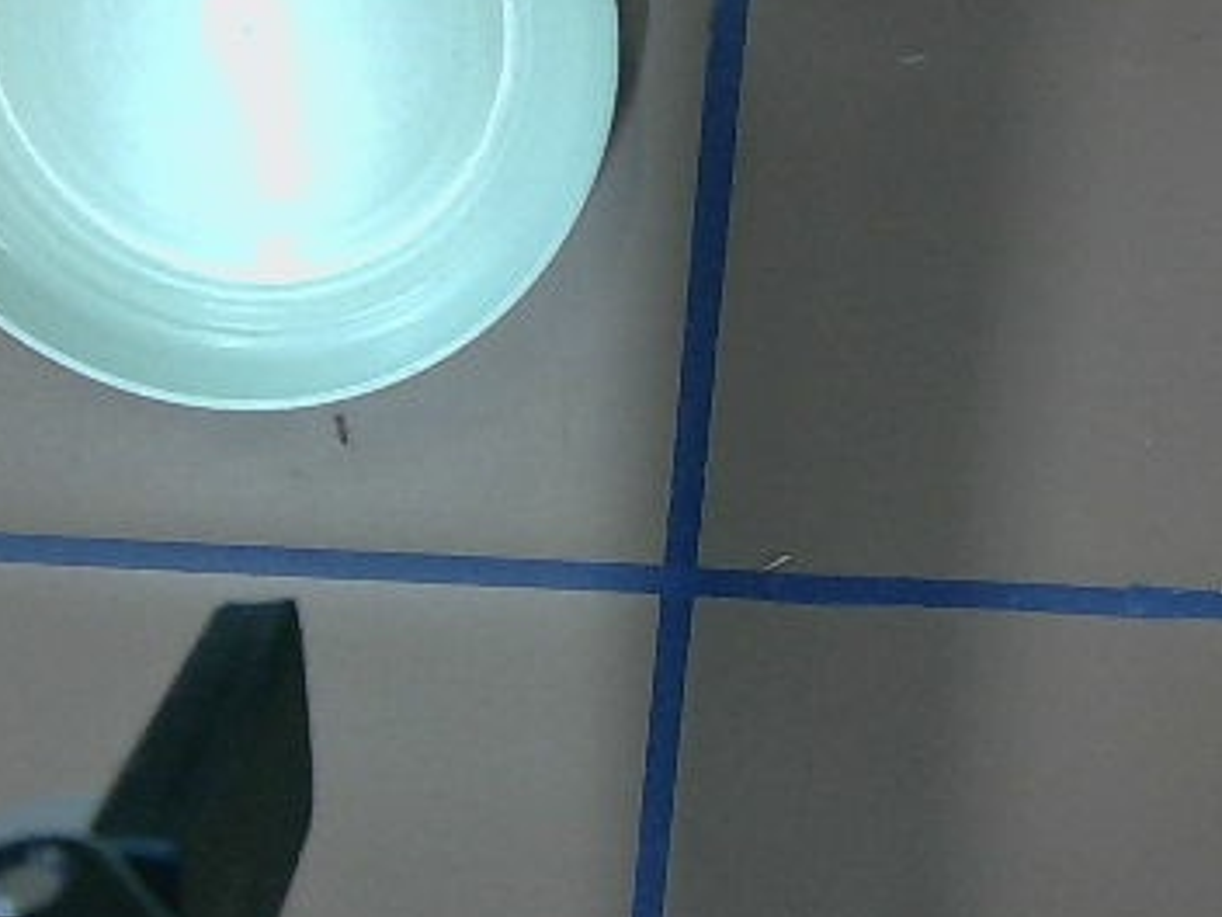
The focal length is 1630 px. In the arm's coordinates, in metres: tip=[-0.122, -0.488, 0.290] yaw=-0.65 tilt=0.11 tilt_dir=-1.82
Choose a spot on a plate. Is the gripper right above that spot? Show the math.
Plate: at (216, 12)
Going straight down, the gripper lands at: (694, 56)
Offset right in the picture ≈ -0.125 m
Offset up in the picture ≈ 0.016 m
Picture right, in the arm's axes = (cos(yaw), sin(yaw)) = (cos(-0.65), sin(-0.65)) = (0.796, -0.605)
Picture up, in the arm's axes = (-sin(yaw), cos(yaw)) = (0.605, 0.796)
Move = offset right * picture right + offset up * picture up = -0.125 * (0.796, -0.605) + 0.016 * (0.605, 0.796) = (-0.090, 0.088) m
Goal = tip + move = (-0.122, -0.488) + (-0.090, 0.088) = (-0.212, -0.400) m
Distance to move = sqrt((-0.090)^2 + 0.088^2) = 0.126 m
Lined up (within 0.02 m)? 0.126 >= 0.02, so no
